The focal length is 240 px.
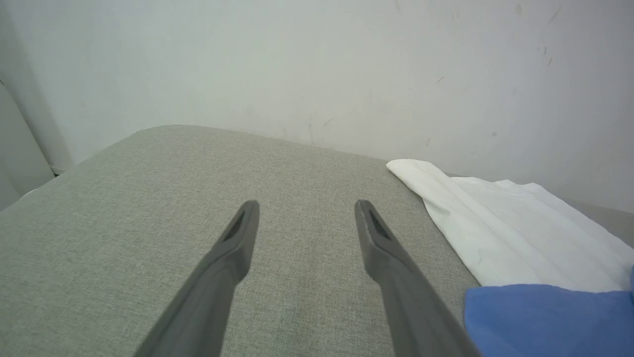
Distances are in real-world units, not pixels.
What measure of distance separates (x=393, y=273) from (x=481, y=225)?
22.1cm

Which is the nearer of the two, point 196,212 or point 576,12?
point 196,212

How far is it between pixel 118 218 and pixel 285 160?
0.198m

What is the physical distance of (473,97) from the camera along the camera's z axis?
471 mm

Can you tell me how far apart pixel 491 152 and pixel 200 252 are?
1.962ft

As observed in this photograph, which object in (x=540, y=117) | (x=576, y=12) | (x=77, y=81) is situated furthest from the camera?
(x=77, y=81)

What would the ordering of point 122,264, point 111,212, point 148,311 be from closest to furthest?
point 148,311 < point 122,264 < point 111,212

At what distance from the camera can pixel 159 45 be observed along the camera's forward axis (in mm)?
483

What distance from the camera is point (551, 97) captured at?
1.477 ft

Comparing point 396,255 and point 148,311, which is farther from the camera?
point 148,311

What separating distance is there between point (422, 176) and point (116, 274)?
0.333 meters

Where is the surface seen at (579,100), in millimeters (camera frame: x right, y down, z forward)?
(518, -139, 446)

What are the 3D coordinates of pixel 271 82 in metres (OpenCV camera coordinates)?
(-0.090, -0.187, 0.508)

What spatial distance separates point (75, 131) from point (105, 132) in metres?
0.094

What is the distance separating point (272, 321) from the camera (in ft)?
0.546

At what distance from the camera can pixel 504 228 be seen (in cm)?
25.7

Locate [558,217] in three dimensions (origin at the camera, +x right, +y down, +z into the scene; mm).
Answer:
(305, 57, 289)

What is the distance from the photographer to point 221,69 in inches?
19.85

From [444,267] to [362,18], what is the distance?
0.409 m

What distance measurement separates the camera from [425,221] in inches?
10.16

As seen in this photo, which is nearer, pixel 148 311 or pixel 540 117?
pixel 148 311

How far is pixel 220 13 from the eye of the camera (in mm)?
440

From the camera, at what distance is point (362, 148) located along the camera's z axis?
1.860 ft
